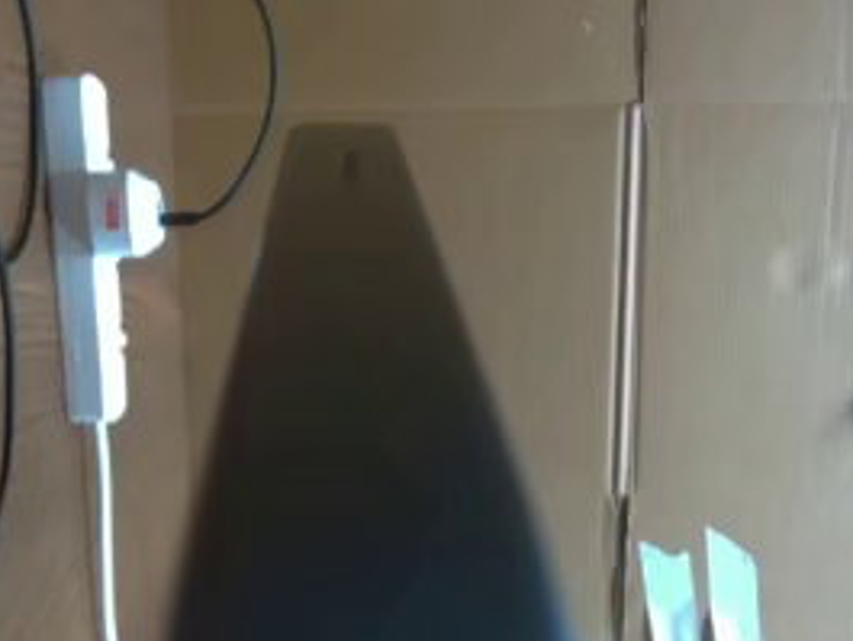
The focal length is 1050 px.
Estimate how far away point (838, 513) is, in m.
1.06
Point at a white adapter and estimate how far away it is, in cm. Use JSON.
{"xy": [101, 198], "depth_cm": 59.8}
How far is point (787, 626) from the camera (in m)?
1.08
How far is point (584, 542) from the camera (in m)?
1.07
